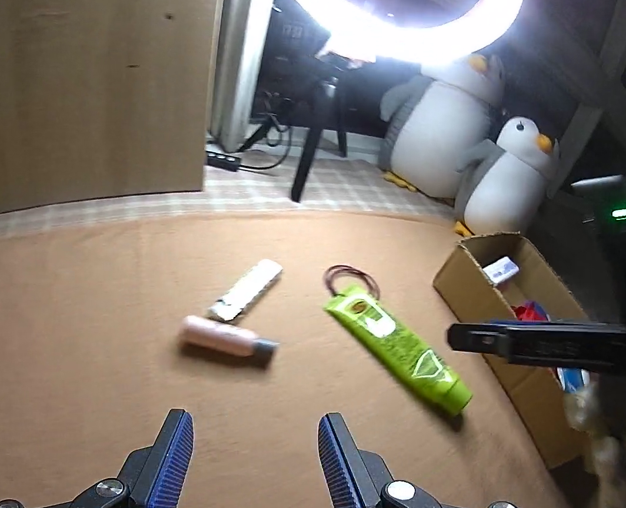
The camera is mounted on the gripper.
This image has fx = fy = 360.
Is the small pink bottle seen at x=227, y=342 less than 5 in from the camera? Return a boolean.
false
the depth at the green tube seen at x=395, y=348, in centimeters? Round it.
approximately 30 cm
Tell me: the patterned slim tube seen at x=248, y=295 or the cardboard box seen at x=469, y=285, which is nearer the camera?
the patterned slim tube
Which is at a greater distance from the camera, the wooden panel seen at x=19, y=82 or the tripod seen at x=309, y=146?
the tripod
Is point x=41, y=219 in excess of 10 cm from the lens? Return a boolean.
true
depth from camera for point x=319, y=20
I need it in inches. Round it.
approximately 15 in
